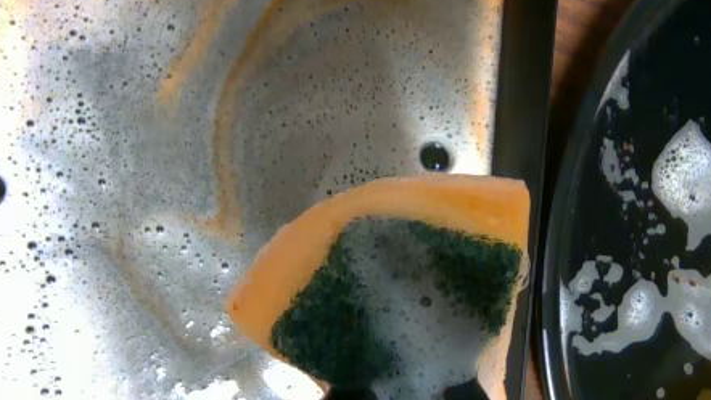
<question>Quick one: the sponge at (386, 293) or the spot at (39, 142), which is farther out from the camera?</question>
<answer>My answer is the spot at (39, 142).</answer>
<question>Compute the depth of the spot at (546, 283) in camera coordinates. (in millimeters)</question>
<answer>199 millimeters from the camera.</answer>
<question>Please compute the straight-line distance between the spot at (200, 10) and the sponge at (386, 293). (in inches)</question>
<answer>Looks like 5.7 inches.</answer>
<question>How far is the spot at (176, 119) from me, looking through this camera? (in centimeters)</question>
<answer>The spot at (176, 119) sits about 18.4 centimeters away.</answer>
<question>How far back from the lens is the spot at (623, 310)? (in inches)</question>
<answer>It's 8.2 inches away.</answer>
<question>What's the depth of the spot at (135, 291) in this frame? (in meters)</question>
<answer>Looks like 0.184 meters.</answer>
